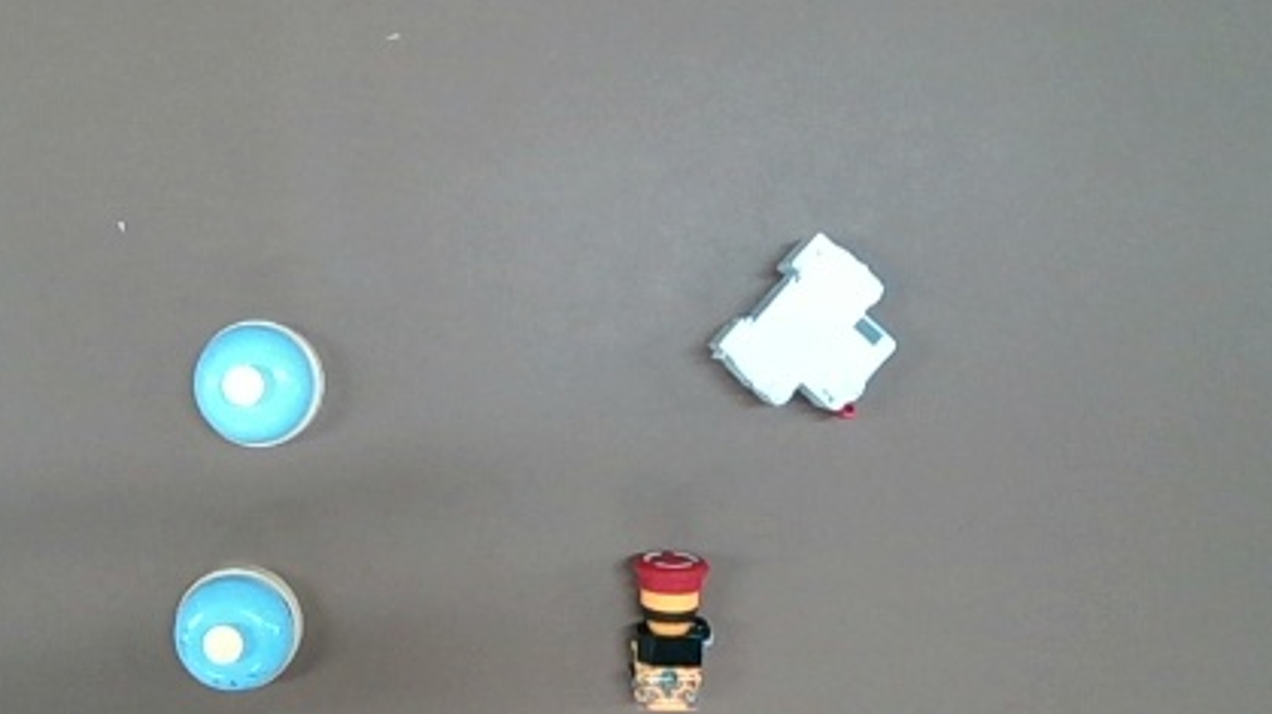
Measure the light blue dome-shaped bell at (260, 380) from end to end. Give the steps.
Real size ≈ 6.1 cm
Edge pixels: (214, 427), (304, 337)
Apparent size = sqrt((304 - 214)^2 + (427 - 337)^2) = 127 px
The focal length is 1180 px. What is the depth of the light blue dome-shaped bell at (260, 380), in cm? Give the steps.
Depth = focal length * real size / apparent size = 1180 * 6.1 / 127 = 56.7 cm
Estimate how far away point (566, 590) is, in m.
0.615
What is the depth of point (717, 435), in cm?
60.6
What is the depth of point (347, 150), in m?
0.590
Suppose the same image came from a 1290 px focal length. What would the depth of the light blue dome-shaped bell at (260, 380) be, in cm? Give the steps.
Depth = focal length * real size / apparent size = 1290 * 6.1 / 127 = 62.0 cm
